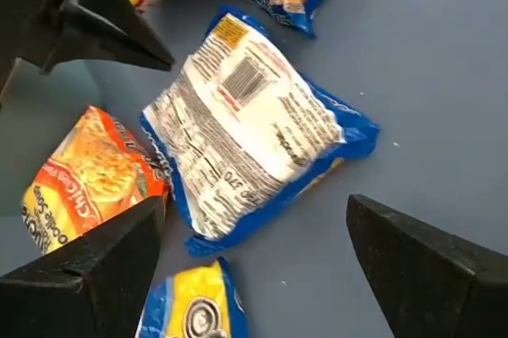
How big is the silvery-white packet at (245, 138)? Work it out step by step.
Real span ≈ 10.0 cm
Edge pixels: (181, 213), (300, 75)
Apparent span = √((300 − 181)² + (213 − 75)²) = 182 px
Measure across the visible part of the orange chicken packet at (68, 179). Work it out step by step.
Real span ≈ 10.4 cm
Edge pixels: (22, 203), (140, 144)
Apparent span = √((140 − 22)² + (203 − 144)²) = 132 px
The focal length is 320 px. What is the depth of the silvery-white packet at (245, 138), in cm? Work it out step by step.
Depth = focal length × real span ÷ apparent span = 320 × 10.0 ÷ 182 = 17.6 cm
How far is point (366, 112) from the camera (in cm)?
16.4
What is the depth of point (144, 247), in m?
0.087
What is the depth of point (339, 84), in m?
0.177
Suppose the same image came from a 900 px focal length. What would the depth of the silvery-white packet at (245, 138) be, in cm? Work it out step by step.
Depth = focal length × real span ÷ apparent span = 900 × 10.0 ÷ 182 = 49.5 cm
